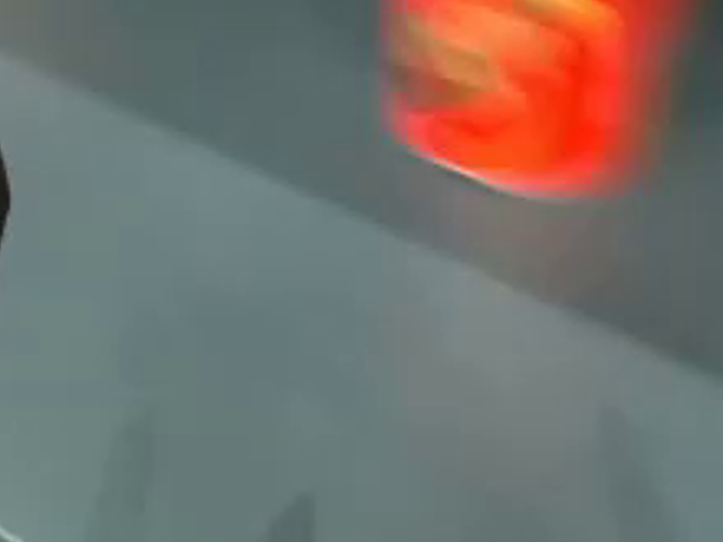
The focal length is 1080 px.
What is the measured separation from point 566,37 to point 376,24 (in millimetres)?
109

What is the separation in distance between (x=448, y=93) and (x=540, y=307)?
66mm

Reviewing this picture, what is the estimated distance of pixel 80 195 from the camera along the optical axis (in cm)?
30.8

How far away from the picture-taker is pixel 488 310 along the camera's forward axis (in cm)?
29.1

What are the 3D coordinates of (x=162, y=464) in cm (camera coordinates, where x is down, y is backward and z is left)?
(4.5, -25.7, 4.7)

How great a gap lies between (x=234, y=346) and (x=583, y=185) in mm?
117

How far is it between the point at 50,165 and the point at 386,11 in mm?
131

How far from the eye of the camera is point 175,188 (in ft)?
1.02

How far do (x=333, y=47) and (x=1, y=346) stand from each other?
152 mm

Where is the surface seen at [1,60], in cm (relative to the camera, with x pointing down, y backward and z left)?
(-6.9, -35.0, 11.8)

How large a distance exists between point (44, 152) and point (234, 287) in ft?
0.26

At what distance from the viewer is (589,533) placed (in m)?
0.25

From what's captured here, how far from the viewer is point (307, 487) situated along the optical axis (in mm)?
257

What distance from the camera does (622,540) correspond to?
25.4 centimetres

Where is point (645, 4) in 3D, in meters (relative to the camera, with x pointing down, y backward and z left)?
(-0.068, -0.271, -0.072)

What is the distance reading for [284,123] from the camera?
333mm

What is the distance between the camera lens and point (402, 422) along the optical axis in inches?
10.60

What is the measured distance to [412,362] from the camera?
279mm
